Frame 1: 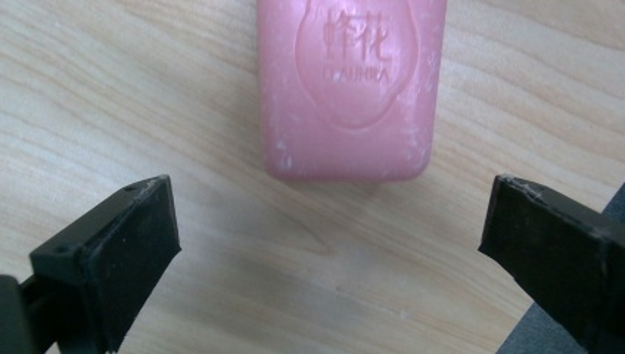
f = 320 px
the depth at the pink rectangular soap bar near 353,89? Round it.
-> 3 in.
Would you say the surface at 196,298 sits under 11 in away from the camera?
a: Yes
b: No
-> a: Yes
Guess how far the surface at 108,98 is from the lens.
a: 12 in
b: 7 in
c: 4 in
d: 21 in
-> c: 4 in
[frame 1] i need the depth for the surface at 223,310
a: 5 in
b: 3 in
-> a: 5 in
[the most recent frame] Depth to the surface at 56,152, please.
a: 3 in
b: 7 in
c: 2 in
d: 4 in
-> d: 4 in
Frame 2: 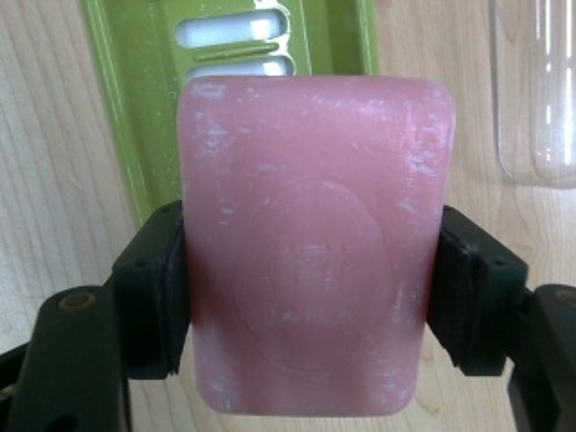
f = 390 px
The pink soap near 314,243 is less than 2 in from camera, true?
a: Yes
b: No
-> b: No
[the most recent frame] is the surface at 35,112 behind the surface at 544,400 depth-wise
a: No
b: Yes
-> b: Yes
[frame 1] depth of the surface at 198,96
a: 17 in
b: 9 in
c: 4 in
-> c: 4 in
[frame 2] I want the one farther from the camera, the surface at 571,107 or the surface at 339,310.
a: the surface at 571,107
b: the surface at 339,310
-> a: the surface at 571,107
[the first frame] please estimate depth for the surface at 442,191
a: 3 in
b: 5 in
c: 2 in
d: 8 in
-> b: 5 in
